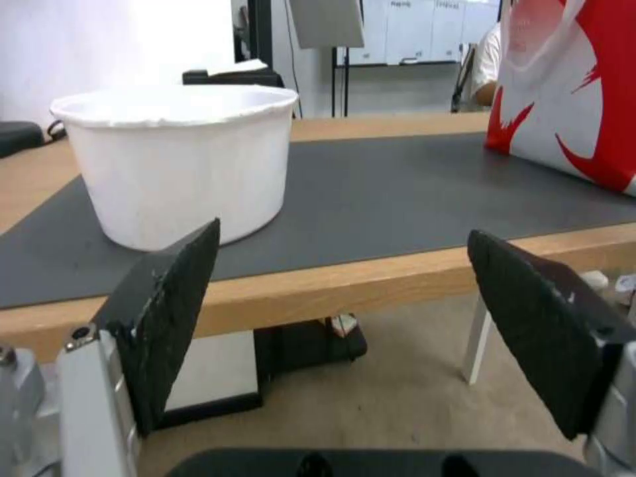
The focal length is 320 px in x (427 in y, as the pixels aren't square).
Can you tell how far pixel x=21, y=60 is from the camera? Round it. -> About 0.70m
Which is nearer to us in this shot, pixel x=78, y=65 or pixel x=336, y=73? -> Pixel x=78, y=65
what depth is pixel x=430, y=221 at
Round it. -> About 0.36m
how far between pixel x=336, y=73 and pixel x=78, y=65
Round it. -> About 2.51m
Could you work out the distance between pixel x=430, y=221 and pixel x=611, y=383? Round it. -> About 0.30m
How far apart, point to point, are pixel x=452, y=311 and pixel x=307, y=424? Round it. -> About 0.88m
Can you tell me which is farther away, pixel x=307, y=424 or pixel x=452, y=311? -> Pixel x=452, y=311
